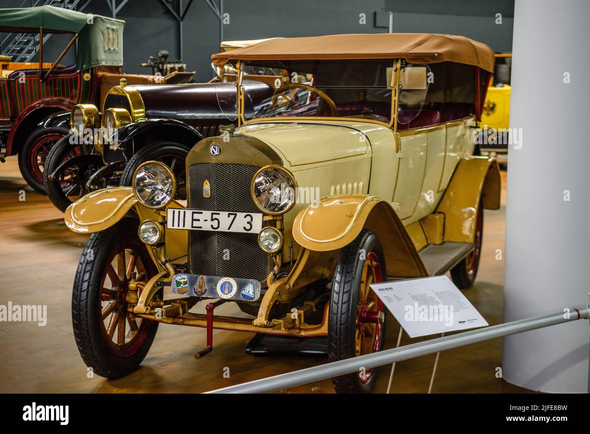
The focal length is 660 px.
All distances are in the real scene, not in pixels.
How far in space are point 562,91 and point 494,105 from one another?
8.91 m

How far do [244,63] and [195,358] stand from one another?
5.90 ft

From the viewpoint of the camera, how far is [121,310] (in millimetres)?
3082

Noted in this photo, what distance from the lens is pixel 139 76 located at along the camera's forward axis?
8961mm

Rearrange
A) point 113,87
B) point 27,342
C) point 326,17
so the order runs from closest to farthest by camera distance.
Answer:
1. point 27,342
2. point 113,87
3. point 326,17

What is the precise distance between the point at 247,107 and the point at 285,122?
2.10 feet

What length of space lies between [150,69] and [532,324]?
41.4 ft

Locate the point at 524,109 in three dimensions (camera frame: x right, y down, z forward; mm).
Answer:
(982, -462, 2822)

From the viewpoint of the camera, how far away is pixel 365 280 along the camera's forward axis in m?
2.87

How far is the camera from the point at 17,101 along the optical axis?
8.10 meters

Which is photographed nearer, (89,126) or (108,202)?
(108,202)

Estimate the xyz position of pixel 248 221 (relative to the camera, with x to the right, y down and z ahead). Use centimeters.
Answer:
(-20, 2, 280)

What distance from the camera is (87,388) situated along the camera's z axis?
2893mm

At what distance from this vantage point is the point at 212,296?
110 inches

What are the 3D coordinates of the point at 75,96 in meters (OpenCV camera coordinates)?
(-2.57, -1.41, 7.73)

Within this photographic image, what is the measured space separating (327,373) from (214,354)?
63.3 inches

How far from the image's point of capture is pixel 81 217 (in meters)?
2.93

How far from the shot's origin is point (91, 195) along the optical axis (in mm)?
3105

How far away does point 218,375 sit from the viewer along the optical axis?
305cm

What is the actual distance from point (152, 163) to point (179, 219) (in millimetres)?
290

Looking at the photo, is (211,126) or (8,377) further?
(211,126)

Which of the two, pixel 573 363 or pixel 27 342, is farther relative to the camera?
pixel 27 342
